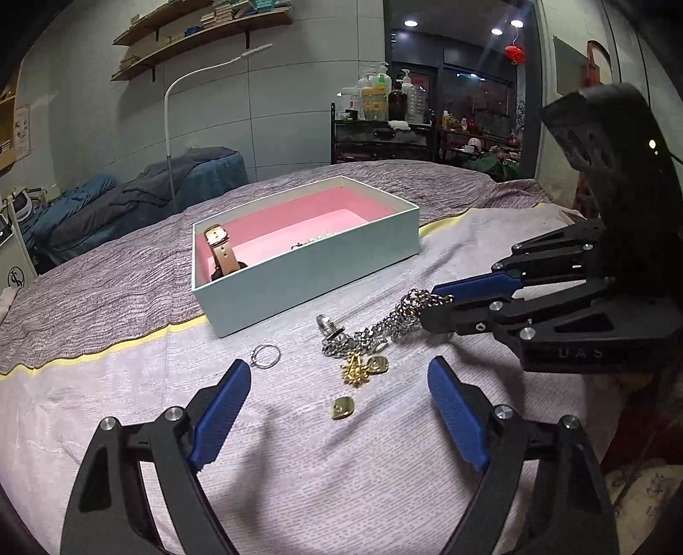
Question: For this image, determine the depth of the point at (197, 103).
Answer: ~1.084 m

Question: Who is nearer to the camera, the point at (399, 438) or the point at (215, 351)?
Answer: The point at (399, 438)

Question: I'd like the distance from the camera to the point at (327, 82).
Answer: ~1.065 m

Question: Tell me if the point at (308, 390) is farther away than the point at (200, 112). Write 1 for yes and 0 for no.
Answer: 0

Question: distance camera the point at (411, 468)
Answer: ~0.103 m

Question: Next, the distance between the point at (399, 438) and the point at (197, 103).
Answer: ~1.760 m

